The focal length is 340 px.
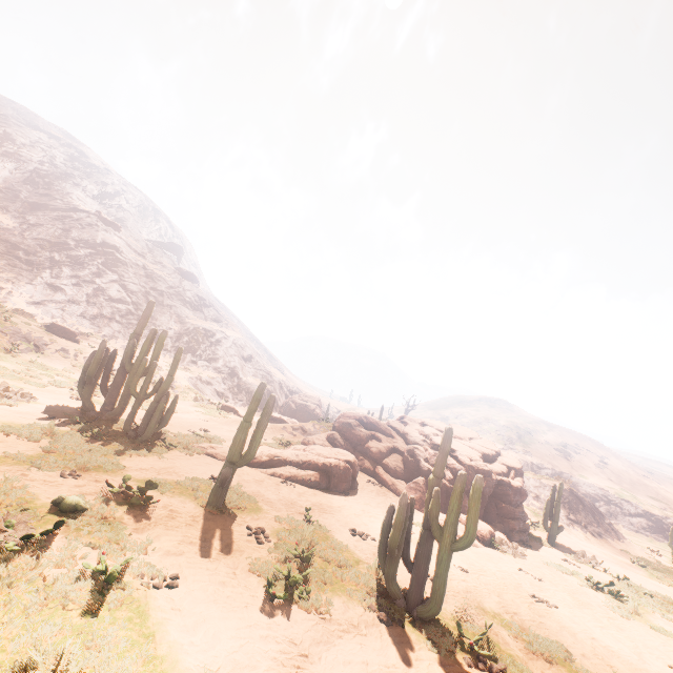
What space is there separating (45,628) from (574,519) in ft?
113

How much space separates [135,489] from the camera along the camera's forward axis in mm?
8453

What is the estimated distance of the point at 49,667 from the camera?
11.1 ft

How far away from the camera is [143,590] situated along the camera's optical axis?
203 inches

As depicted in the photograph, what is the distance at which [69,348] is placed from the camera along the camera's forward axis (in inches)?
1001

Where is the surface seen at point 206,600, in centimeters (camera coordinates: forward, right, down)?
(541, -209, 426)

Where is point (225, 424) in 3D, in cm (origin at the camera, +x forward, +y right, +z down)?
(2314, -763, 604)

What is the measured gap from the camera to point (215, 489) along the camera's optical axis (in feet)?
29.4

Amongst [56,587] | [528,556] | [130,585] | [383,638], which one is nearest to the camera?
[56,587]

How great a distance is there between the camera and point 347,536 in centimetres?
1005

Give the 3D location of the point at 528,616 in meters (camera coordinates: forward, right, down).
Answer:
(8.54, 4.87, 7.11)

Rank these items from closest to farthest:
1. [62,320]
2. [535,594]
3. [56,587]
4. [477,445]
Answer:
1. [56,587]
2. [535,594]
3. [477,445]
4. [62,320]

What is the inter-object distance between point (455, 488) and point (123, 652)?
6.03 m

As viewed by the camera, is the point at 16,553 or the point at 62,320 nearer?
the point at 16,553

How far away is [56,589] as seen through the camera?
4.51 m

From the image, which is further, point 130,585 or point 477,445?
point 477,445

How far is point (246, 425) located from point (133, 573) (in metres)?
4.20

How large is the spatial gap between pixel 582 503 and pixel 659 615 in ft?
67.9

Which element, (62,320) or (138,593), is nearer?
(138,593)

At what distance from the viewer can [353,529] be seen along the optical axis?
10641 millimetres

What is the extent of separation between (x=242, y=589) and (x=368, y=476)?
1308cm

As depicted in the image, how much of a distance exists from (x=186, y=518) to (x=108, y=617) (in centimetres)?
358

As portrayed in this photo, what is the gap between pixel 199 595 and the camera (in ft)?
17.9
